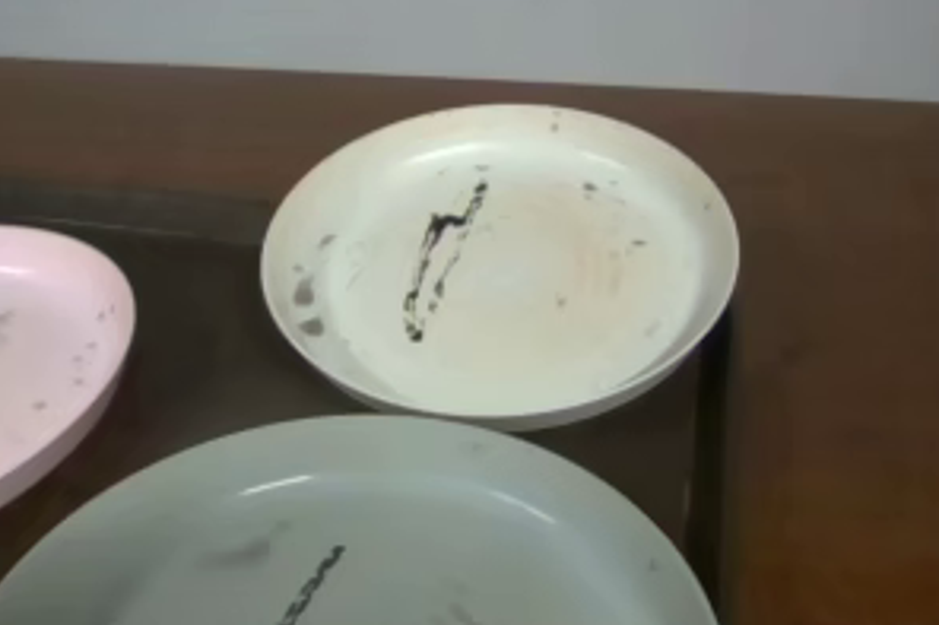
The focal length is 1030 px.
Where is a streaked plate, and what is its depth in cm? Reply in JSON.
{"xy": [369, 578], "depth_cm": 30.2}
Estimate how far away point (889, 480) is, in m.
0.337
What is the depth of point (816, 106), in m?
0.600
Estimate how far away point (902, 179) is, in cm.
51.9
